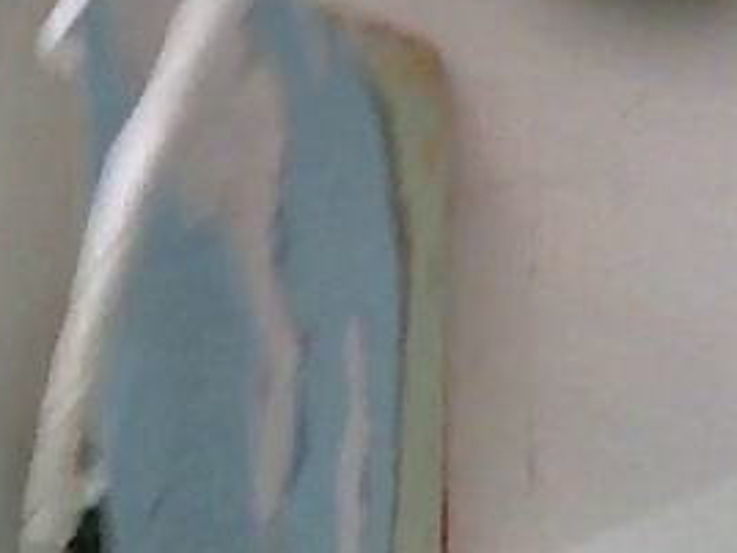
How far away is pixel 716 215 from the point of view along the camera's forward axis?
0.39 m

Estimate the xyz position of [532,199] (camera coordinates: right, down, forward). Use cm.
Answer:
(6.2, -2.9, 41.1)

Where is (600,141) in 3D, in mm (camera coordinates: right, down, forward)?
(87, -50, 406)

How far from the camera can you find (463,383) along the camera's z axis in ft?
1.35

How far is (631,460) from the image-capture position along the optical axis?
0.39 m

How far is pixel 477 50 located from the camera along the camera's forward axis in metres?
0.42

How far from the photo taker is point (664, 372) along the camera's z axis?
0.39 m

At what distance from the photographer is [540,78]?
0.41 metres

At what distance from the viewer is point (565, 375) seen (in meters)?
0.40

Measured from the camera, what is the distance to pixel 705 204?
393 mm

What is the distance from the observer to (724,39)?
15.60 inches
